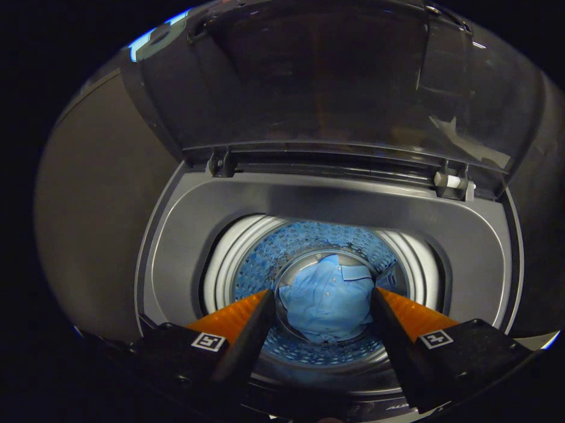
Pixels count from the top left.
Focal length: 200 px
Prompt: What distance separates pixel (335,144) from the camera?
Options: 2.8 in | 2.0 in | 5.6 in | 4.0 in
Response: 5.6 in

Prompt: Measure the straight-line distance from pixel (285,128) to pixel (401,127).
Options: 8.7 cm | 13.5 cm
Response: 8.7 cm

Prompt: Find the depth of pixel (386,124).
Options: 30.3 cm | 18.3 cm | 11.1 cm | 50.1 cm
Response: 11.1 cm

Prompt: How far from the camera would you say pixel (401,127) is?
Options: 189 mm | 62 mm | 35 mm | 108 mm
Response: 108 mm

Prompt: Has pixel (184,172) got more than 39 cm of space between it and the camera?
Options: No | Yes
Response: No

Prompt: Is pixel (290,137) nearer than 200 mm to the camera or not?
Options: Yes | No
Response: Yes

